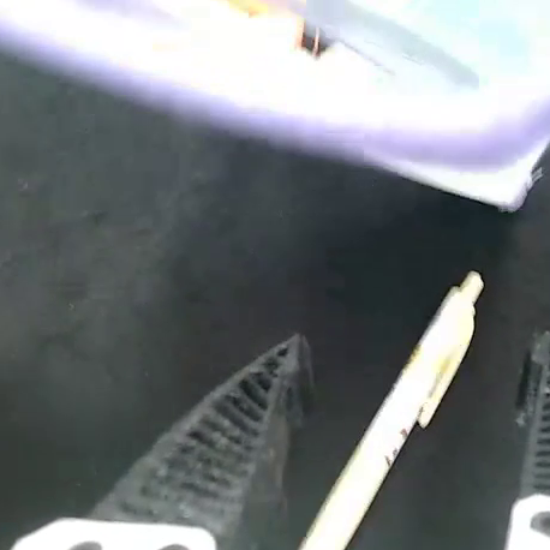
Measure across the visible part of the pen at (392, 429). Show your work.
Physical size ≈ 1.4 cm
Endpoints: (372, 418), (407, 438)
Size in pixels = √((407 − 372)² + (438 − 418)²) = 40 px
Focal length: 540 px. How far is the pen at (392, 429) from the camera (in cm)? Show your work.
Distance = focal length × physical size / size in pixels = 540 × 1.4 / 40 = 18.9 cm
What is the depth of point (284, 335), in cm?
21.0
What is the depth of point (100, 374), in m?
0.199
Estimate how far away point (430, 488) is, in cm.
19.1
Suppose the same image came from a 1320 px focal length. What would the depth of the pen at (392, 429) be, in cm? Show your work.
Distance = focal length × physical size / size in pixels = 1320 × 1.4 / 40 = 46.2 cm
